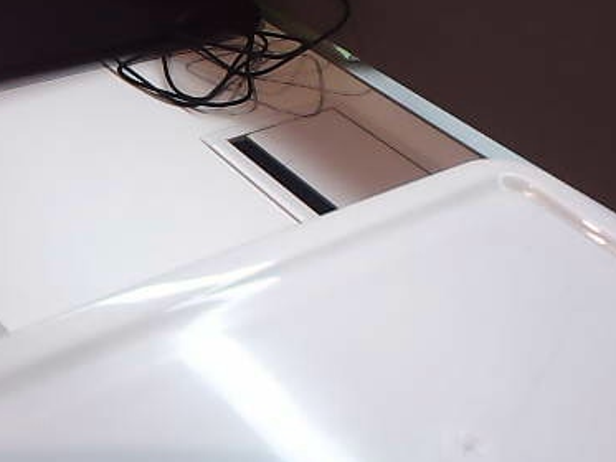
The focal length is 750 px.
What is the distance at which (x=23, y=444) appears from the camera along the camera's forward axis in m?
0.125

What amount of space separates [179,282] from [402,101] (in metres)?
0.439

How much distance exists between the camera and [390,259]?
17.1 cm

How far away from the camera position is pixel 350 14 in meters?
0.560

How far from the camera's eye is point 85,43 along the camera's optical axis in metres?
0.553

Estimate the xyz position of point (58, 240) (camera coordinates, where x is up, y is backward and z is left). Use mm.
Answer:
(-5, -406, 134)

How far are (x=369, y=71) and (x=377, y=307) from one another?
0.468 m

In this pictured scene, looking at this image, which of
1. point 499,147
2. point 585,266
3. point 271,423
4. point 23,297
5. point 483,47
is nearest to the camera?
point 271,423

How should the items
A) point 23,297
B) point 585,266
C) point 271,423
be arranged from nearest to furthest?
point 271,423 < point 585,266 < point 23,297

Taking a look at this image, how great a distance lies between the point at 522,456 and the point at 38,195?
1.188ft

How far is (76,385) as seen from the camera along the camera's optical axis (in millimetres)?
136

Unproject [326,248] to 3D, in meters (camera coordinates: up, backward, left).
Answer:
(-0.004, -0.170, -0.004)

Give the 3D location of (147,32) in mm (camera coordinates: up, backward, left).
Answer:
(150, -578, 121)

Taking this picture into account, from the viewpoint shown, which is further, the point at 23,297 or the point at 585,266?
the point at 23,297

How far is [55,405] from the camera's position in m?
0.132

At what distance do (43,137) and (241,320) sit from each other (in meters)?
0.372

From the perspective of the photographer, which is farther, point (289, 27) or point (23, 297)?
point (289, 27)

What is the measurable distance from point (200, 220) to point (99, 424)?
0.999 feet

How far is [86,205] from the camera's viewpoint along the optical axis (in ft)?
1.417

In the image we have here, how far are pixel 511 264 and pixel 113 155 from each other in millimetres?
348

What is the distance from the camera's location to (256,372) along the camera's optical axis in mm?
142

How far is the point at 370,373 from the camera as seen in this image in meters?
0.145

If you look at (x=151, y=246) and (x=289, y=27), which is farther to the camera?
(x=289, y=27)
